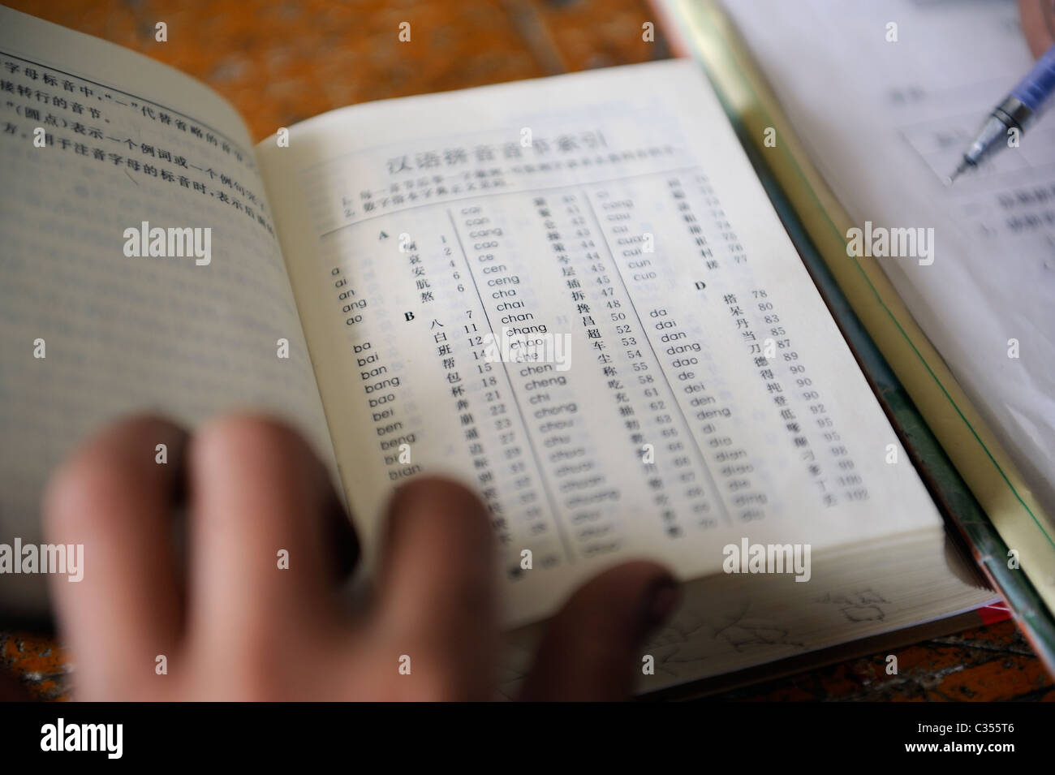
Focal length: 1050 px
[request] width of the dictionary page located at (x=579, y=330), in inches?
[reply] It's about 3.6 inches across.
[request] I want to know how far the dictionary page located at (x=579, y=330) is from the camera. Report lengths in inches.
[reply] Depth: 6.6 inches.
